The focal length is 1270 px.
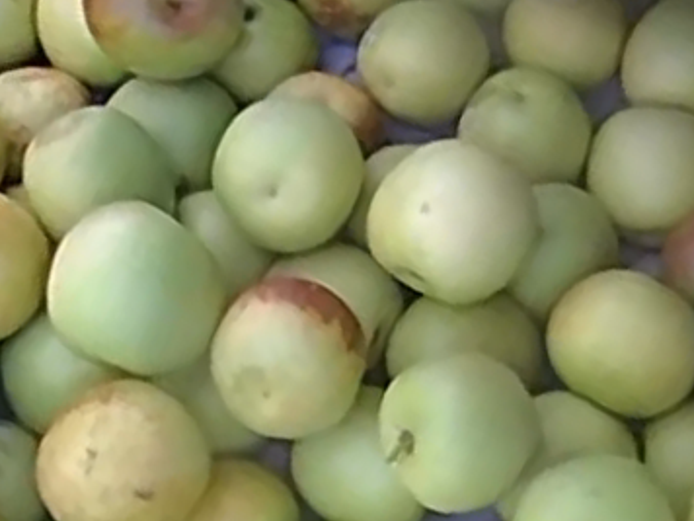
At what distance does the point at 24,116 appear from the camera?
1.134 ft

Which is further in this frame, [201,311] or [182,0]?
[182,0]

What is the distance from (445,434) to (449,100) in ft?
0.362

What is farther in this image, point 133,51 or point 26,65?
point 26,65

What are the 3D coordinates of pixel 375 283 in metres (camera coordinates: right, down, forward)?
(0.007, 0.006, 0.317)

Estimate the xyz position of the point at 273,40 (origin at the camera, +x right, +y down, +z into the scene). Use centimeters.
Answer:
(-2.0, -6.1, 35.3)

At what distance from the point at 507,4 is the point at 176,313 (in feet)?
0.451

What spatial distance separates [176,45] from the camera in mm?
326

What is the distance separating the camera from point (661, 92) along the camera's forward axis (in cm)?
34.2

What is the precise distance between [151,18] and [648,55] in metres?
0.134

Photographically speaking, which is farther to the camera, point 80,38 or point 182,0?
point 80,38

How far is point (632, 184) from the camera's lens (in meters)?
0.333

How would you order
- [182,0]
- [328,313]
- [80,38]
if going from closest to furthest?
[328,313]
[182,0]
[80,38]

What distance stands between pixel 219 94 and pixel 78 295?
0.085 metres

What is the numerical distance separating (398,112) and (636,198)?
0.069m

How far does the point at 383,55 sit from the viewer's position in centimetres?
34.3

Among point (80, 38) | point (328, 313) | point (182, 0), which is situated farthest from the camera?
point (80, 38)

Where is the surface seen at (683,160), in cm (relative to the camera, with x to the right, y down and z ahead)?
(8.9, -2.6, 33.2)

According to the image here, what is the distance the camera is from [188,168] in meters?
0.340

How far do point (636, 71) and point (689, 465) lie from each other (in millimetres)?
112

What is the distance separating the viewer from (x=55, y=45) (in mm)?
362

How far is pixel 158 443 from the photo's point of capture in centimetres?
28.1

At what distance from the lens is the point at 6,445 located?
315 millimetres
